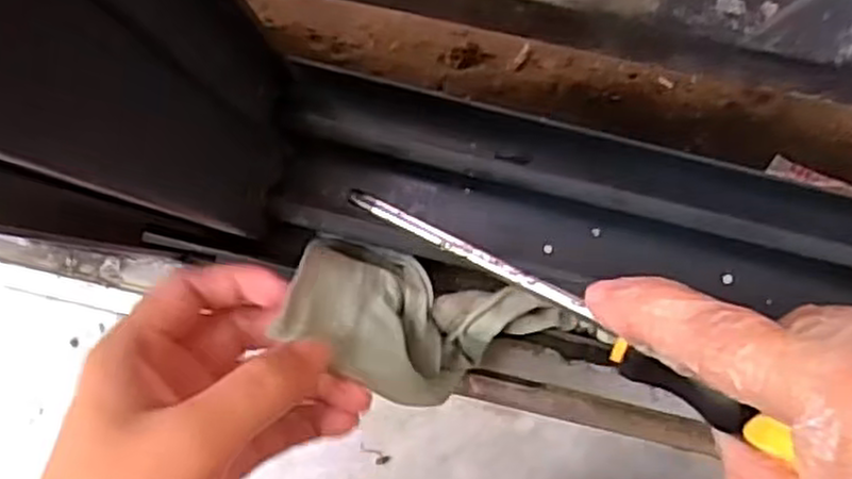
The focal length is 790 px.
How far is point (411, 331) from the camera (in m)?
0.266
